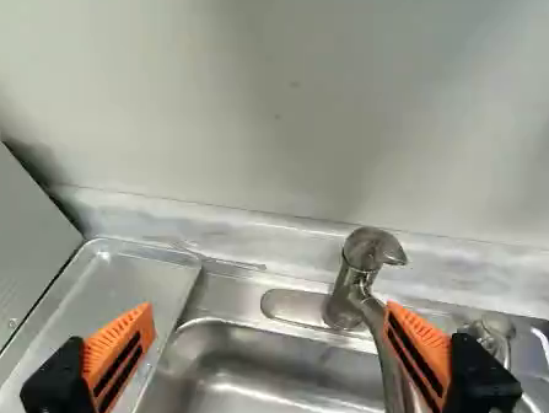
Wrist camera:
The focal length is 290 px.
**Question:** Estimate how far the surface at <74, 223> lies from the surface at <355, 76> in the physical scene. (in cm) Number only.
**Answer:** 56.0

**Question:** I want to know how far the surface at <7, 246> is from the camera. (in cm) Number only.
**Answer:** 39.9

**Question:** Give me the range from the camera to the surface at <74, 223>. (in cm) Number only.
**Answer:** 56.2

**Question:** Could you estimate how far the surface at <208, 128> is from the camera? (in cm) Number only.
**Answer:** 39.3

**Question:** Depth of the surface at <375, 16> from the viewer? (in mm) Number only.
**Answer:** 276

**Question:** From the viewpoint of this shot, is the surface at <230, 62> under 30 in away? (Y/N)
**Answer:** Y.

